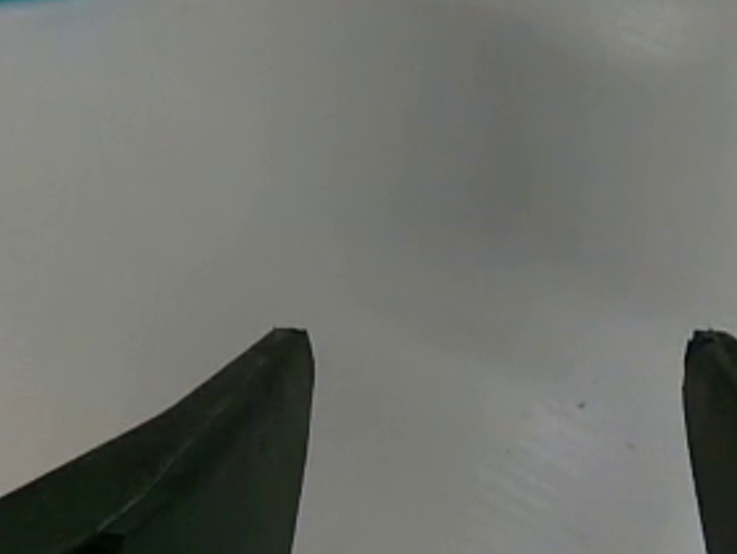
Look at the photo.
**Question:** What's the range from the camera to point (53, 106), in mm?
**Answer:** roughly 322 millimeters

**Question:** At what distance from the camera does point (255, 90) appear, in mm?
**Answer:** roughly 300 millimeters

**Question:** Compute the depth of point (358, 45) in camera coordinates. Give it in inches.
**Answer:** roughly 11.3 inches

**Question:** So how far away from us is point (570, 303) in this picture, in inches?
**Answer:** roughly 11.3 inches

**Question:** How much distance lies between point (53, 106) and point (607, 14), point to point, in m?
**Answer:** roughly 0.168 meters

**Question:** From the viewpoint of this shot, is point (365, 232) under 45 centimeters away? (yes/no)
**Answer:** yes

